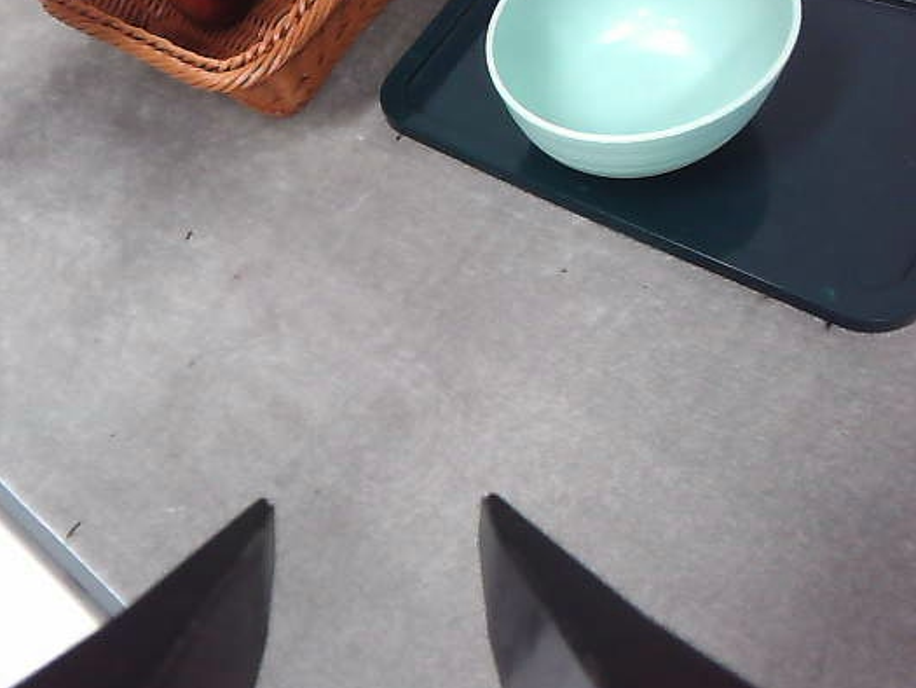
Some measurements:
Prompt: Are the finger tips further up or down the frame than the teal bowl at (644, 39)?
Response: Down

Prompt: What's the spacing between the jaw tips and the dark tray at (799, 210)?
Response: 27.7cm

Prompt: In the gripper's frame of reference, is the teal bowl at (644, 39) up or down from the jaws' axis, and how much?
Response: 6.7cm up

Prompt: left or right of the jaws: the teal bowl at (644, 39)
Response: Right

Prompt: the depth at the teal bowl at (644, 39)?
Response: 37.7cm

